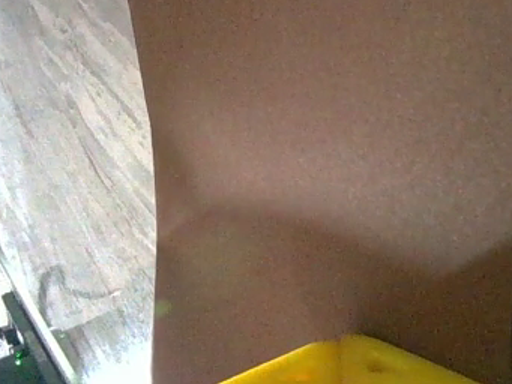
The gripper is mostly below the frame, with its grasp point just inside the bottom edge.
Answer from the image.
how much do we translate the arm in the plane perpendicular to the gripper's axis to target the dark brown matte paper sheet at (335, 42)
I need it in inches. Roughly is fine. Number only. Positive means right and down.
0, -2
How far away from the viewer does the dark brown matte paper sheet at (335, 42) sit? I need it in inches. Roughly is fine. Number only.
3
